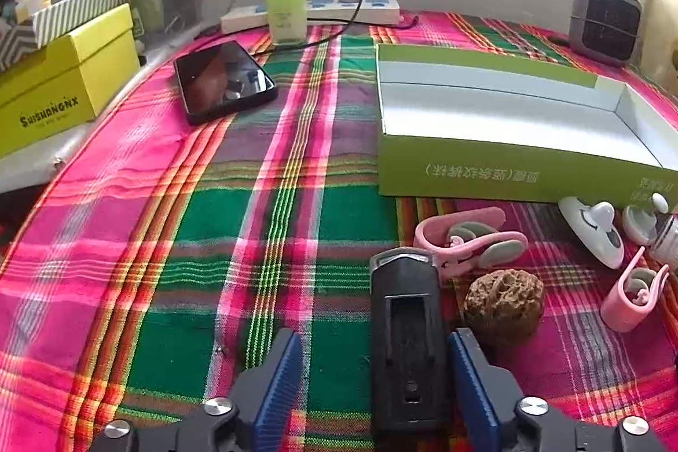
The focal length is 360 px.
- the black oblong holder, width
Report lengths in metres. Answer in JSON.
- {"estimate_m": 0.024}
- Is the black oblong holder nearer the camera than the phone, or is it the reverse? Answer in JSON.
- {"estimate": "black oblong holder"}
